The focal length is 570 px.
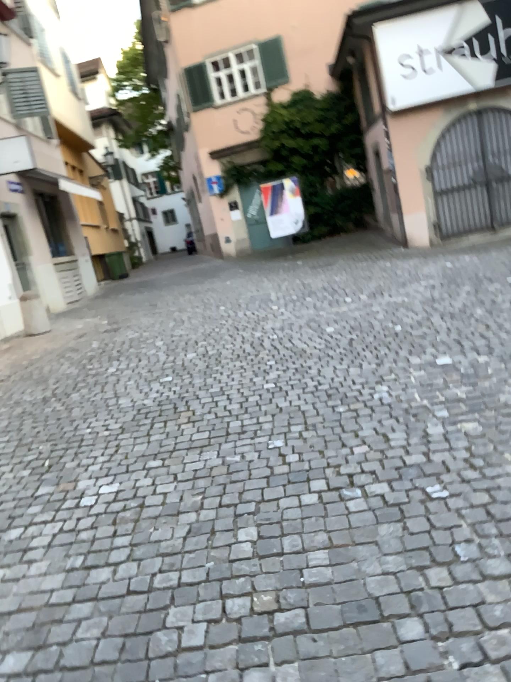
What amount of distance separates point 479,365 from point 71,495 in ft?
9.36

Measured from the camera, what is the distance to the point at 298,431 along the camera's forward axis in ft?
11.5

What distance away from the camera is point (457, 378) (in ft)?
12.8

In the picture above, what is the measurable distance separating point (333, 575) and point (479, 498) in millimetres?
749

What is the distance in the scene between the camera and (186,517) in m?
2.71

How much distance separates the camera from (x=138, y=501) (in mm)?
2959

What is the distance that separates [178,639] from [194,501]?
940mm

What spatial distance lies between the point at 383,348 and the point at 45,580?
10.7 feet

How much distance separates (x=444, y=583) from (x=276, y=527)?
0.76 m

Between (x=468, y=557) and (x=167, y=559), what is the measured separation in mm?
1190

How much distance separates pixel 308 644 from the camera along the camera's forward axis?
181 cm

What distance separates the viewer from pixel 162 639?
6.40 ft

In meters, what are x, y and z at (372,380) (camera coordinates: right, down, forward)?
(0.86, 0.34, 4.14)

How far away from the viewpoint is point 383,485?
2.68 metres

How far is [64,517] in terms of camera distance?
2934 millimetres

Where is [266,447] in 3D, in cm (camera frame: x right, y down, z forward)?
(7, 67, 335)

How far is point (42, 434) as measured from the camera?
13.9ft

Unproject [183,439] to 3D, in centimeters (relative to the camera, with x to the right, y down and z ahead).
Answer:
(-45, 68, 369)
